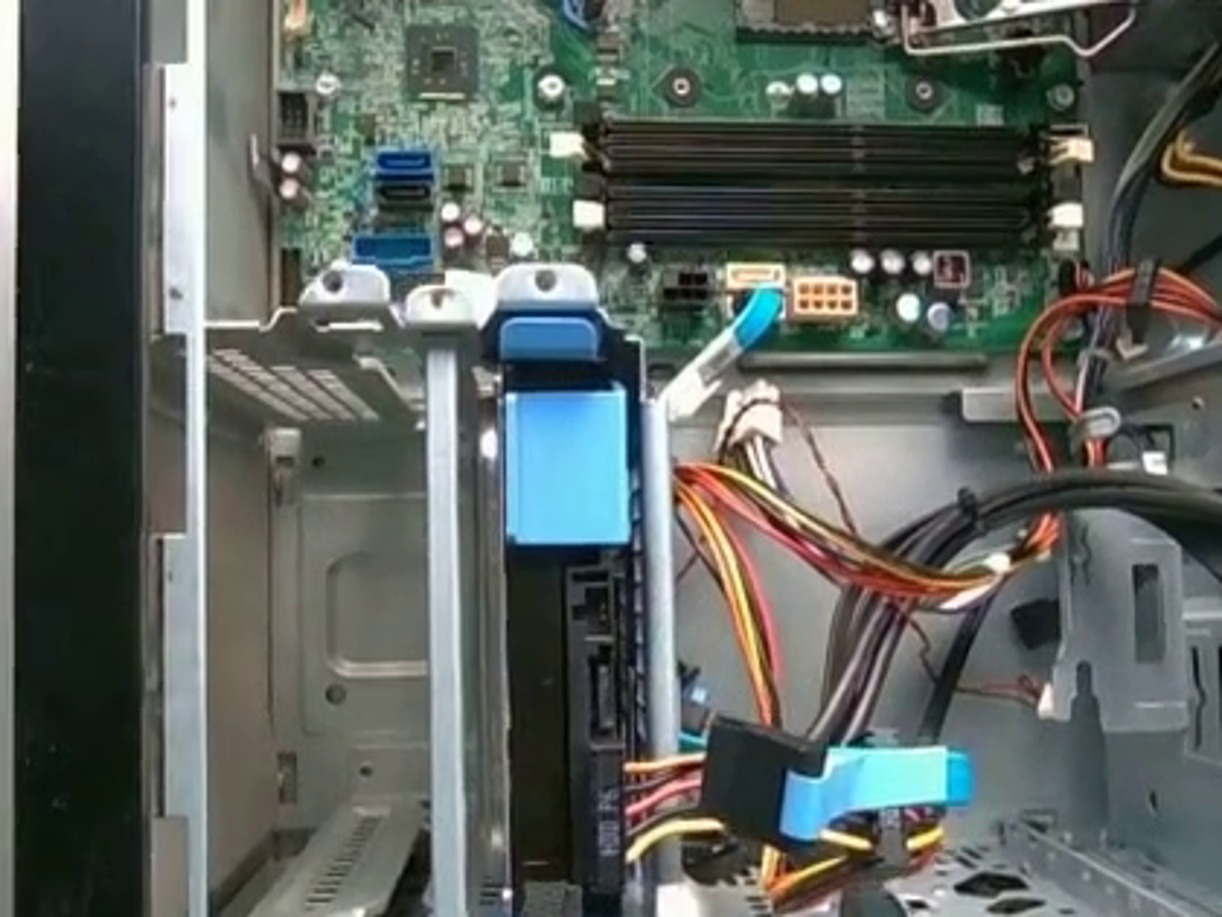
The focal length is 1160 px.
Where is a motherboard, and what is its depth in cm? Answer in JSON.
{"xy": [589, 30], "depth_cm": 34.9}
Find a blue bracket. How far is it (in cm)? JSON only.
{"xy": [868, 778], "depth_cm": 15.8}
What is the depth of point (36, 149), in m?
0.178
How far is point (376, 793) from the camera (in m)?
0.344
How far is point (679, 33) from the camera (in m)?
0.351
